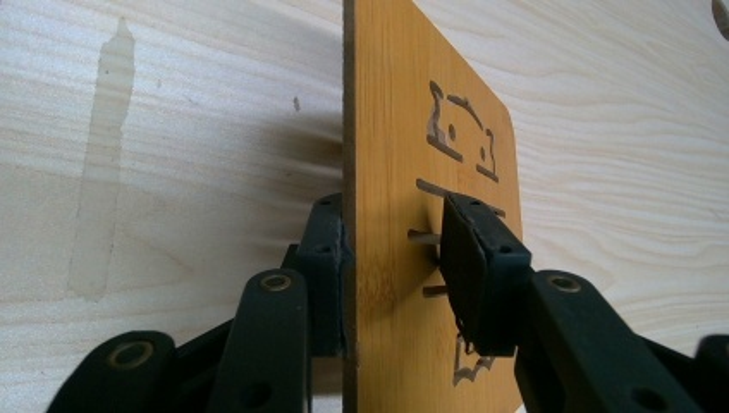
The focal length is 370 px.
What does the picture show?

A black gripper holds a thin wooden board with cut-out shapes above a pale wood-grain surface.

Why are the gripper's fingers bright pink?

They aren't; they're black.

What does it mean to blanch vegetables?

Boil briefly, then chill in ice water.

From where this photo was taken, how far away is the board @ (413, 172)?

Around 10.0 cm

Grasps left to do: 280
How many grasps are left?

280 grasps

